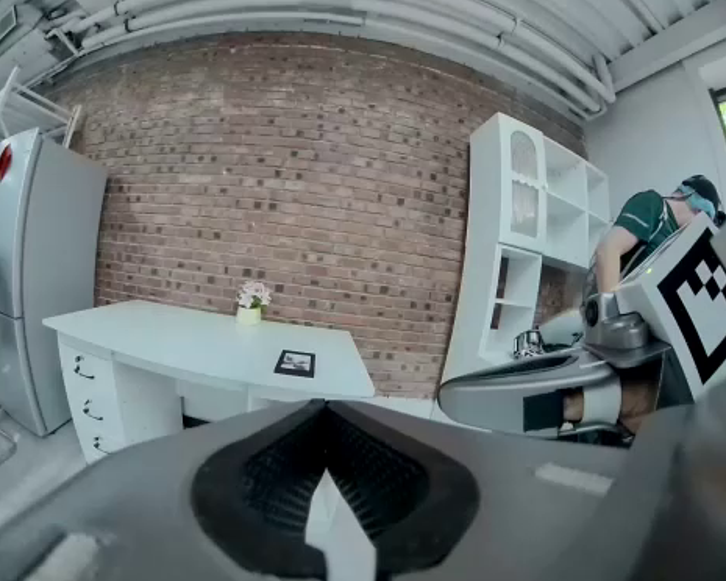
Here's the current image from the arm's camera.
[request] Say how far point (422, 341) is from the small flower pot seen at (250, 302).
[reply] 35.9 inches
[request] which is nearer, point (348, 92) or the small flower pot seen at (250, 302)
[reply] The small flower pot seen at (250, 302)
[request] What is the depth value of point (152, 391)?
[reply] 28.1 inches
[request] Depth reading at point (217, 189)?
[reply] 39.2 inches
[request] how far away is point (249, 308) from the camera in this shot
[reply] 37.0 inches
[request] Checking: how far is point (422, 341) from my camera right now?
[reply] 50.8 inches
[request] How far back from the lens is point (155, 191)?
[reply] 36.1 inches
